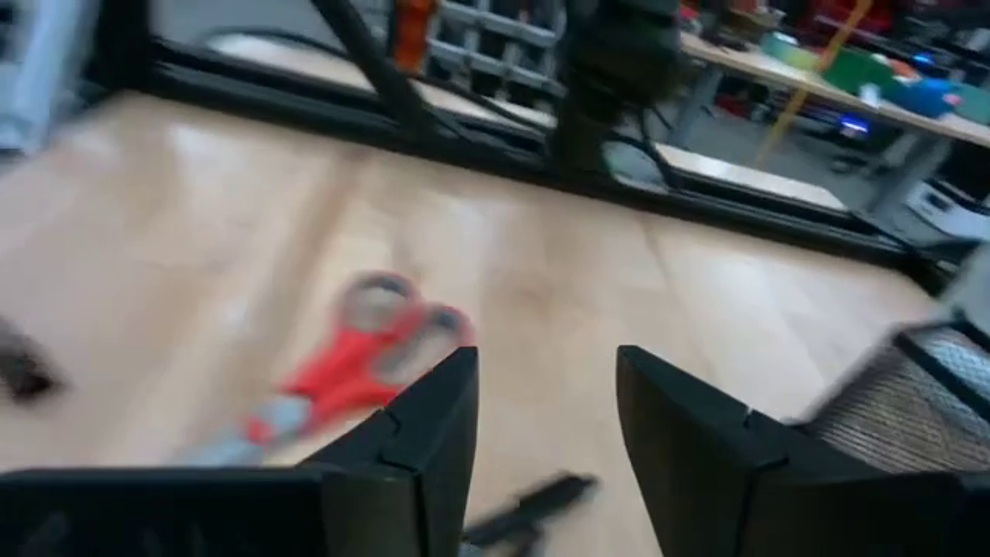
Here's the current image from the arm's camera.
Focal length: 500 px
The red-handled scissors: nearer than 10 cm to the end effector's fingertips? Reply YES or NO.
NO
